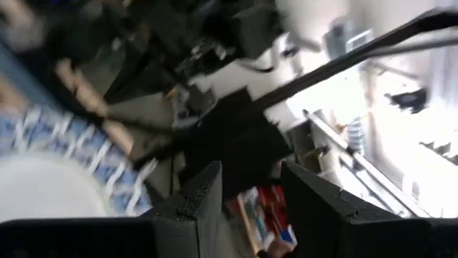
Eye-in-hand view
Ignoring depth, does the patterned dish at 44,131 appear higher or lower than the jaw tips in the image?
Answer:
Higher.
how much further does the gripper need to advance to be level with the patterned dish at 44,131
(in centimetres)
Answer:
Approx. 12.1 cm.
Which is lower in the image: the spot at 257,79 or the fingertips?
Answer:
The fingertips.
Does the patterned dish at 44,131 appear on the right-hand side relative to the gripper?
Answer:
No.
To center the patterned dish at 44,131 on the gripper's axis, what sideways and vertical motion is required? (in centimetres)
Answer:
20.0 cm to the left and 2.4 cm down.
